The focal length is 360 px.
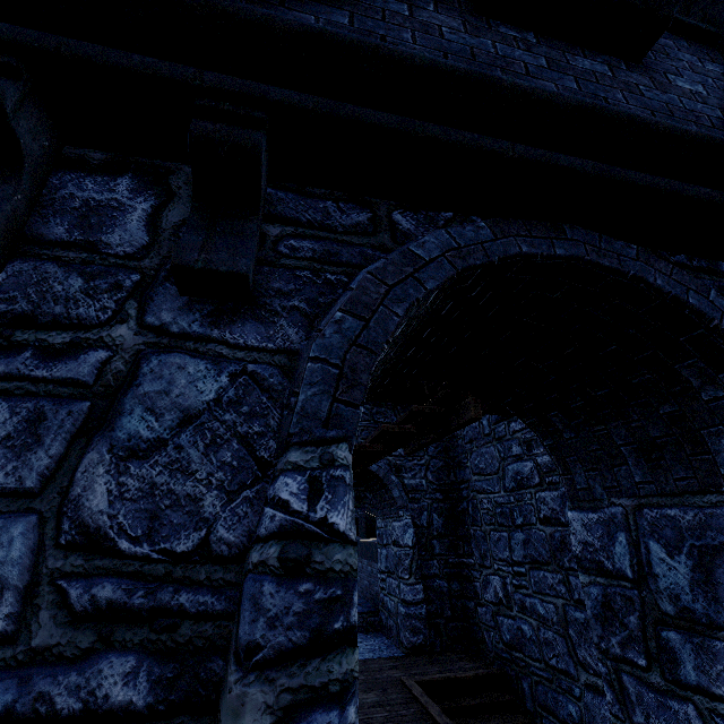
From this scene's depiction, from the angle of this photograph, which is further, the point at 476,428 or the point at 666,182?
the point at 476,428

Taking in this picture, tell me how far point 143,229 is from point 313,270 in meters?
0.83

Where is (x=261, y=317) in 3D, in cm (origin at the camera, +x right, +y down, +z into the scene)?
(-47, -21, 170)

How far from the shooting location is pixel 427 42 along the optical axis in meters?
2.12

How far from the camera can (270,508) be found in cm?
128

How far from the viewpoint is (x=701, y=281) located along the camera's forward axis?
2598mm

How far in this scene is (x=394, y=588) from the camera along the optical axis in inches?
352

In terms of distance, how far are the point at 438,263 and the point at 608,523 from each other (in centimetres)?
317

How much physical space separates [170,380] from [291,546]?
0.83 metres

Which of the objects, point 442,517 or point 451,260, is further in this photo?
point 442,517

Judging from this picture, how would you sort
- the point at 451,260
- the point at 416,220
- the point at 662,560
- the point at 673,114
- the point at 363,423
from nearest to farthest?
the point at 451,260, the point at 416,220, the point at 673,114, the point at 662,560, the point at 363,423

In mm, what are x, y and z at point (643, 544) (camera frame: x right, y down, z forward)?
(2398, 1558, 3088)

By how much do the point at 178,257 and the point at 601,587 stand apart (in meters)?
4.43

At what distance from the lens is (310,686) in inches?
40.6

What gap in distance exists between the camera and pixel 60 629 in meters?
1.11

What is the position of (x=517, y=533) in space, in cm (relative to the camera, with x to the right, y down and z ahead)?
(305, 336, 710)

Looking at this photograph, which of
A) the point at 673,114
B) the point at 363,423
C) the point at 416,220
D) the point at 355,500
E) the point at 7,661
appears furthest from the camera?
the point at 355,500

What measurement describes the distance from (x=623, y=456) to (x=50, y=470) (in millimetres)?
4034

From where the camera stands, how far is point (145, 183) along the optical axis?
6.09 ft

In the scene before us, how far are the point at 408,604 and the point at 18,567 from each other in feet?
29.0

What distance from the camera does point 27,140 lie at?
1.59 metres

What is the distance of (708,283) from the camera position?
261 centimetres
